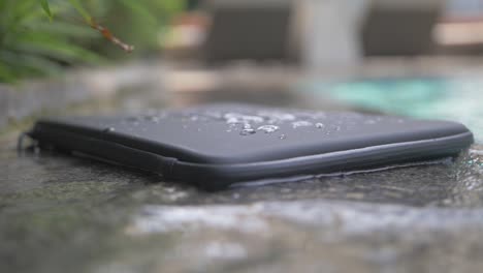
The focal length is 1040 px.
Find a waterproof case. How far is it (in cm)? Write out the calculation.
Location: (250, 142)
Edges: (30, 135), (470, 142)
Span in pixels = √((470 - 30)² + (142 - 135)²) = 440 px
Actual span ≈ 37.0 cm
Depth = focal length × actual span / span in pixels = 1040 × 37.0 / 440 = 87.5 cm
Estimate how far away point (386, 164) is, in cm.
87.5
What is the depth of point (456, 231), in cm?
69.1
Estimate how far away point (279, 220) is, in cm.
71.0
